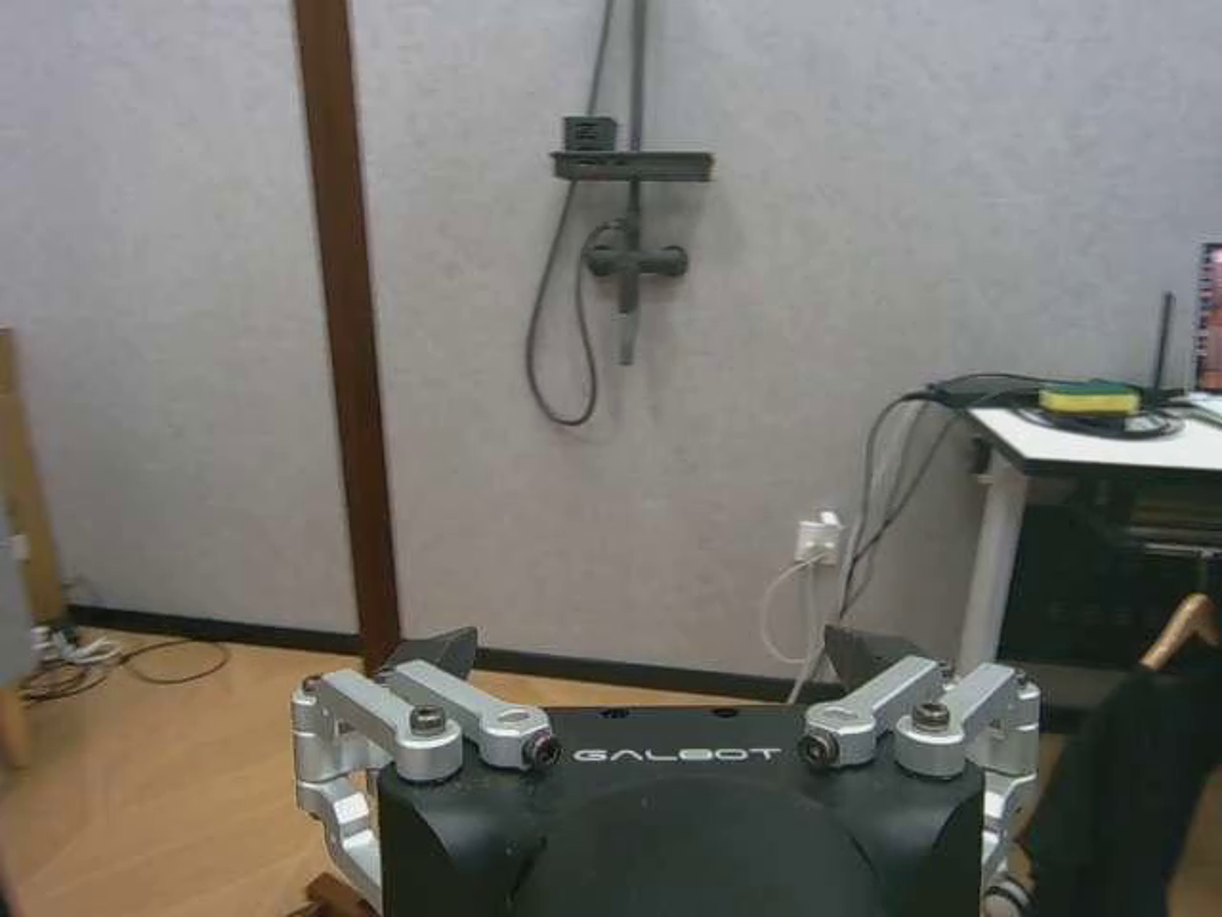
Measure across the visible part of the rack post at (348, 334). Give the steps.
True span ≈ 4.3 cm
Opposite edges: (328, 337), (374, 332)
Apparent span = √((374 − 328)² + (337 − 332)²) = 46 px
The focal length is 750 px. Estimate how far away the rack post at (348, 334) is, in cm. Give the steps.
Distance from the camera = focal length × true span ÷ apparent span = 750 × 4.3 ÷ 46 = 70.1 cm
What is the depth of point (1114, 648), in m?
1.316
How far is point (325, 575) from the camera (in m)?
1.771
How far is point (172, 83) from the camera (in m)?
1.487
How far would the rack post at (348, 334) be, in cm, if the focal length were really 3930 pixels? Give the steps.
Distance from the camera = focal length × true span ÷ apparent span = 3930 × 4.3 ÷ 46 = 367.4 cm
